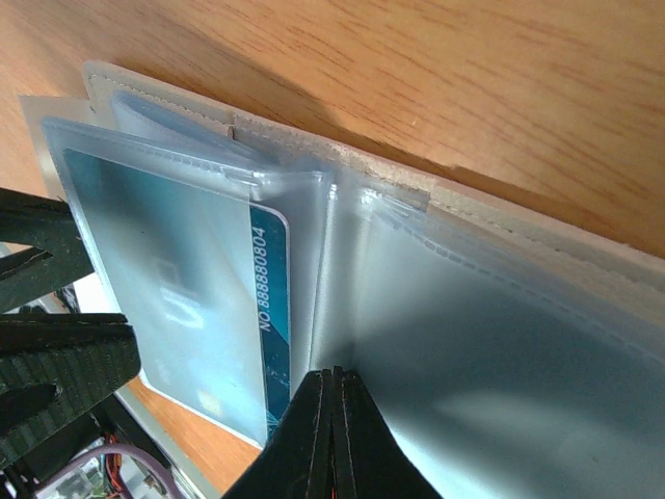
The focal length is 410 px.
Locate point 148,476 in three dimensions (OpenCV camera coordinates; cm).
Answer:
(-15.1, 19.2, 33.7)

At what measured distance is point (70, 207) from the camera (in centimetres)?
9.5

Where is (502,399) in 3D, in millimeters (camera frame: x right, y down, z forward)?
(28, 25, 66)

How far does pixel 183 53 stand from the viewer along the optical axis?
86 mm

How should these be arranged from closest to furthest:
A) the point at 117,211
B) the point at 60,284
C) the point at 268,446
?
1. the point at 268,446
2. the point at 117,211
3. the point at 60,284

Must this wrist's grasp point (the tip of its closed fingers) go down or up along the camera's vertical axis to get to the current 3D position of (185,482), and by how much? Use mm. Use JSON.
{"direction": "down", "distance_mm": 143}

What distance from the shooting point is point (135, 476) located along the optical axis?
340mm

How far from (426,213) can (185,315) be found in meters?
0.066

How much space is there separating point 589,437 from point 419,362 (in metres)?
0.027

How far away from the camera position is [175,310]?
10.0 cm

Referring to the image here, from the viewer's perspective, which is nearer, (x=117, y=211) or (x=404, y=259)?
(x=404, y=259)

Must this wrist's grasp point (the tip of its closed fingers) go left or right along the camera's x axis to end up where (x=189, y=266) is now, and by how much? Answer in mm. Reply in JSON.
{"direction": "left", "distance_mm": 31}

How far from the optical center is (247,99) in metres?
0.080

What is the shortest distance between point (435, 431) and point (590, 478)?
2.6 cm

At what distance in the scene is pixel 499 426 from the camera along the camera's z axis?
0.069m

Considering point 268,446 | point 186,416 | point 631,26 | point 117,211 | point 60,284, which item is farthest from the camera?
point 186,416

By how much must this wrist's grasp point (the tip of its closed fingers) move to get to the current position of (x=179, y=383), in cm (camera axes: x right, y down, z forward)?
(-4.5, 0.6, 2.5)

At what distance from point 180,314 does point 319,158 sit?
55mm

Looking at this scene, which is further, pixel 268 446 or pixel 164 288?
pixel 164 288

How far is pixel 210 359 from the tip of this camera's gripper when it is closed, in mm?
33

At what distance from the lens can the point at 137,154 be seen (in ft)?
0.256

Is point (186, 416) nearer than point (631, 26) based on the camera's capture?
No

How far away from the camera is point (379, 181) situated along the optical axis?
0.217ft

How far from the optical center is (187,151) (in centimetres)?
7.5

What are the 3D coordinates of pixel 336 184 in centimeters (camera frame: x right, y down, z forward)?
(0.1, -1.1, 7.1)

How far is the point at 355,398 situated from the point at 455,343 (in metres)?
0.022
